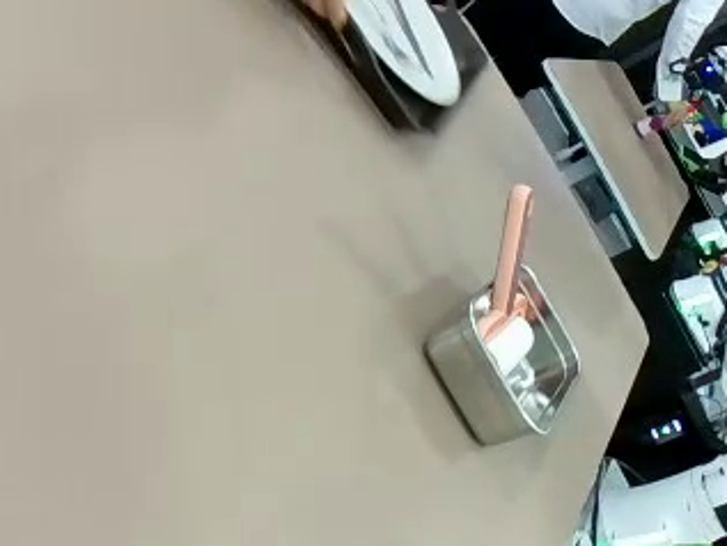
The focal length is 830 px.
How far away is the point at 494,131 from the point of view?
3.551 feet

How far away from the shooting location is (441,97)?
0.93m

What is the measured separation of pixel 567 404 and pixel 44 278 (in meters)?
0.60

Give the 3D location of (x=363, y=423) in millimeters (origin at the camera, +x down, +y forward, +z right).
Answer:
(104, 570, -1)

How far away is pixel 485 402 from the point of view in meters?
0.66

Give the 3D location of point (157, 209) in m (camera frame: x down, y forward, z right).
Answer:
(-0.040, 0.506, -0.128)

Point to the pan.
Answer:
[507,365]

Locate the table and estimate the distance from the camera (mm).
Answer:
[35,281], 409 mm

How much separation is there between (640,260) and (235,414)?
1.81 meters

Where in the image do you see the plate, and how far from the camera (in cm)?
(404, 21), 92.8 cm

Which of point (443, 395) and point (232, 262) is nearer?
point (232, 262)

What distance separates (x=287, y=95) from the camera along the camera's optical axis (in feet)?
2.30

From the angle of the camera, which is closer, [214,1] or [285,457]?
[285,457]

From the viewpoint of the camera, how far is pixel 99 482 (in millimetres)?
382

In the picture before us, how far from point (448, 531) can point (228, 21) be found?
448mm

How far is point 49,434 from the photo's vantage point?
14.66 inches

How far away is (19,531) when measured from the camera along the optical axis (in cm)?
33.5

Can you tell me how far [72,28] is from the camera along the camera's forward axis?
20.38 inches

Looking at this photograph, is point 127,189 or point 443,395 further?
point 443,395

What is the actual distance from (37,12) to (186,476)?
12.22 inches
